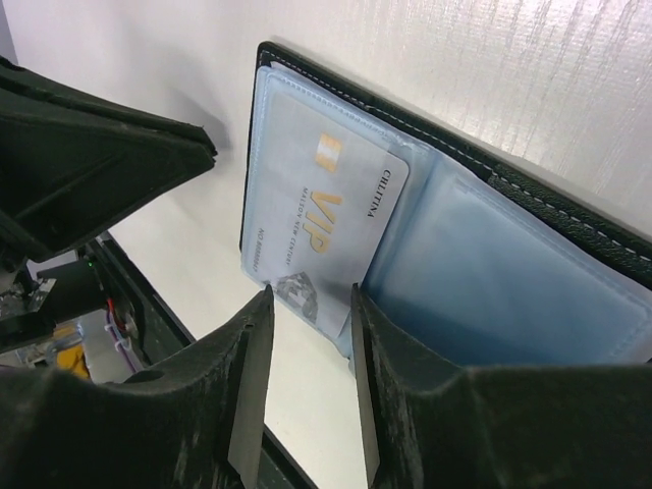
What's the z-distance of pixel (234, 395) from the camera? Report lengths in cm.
Estimated at 8.9 centimetres.
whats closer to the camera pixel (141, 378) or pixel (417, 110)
It looks like pixel (141, 378) is nearer.
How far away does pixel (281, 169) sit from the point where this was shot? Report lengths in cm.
I'd say 14.9 centimetres.
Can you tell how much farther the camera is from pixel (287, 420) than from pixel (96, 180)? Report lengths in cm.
6.9 centimetres more distance.
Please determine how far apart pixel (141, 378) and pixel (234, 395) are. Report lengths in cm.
They're about 2.3 centimetres apart.
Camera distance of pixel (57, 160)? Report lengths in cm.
15.7 centimetres or so.
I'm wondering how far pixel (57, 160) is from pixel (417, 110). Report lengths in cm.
~13.9 centimetres
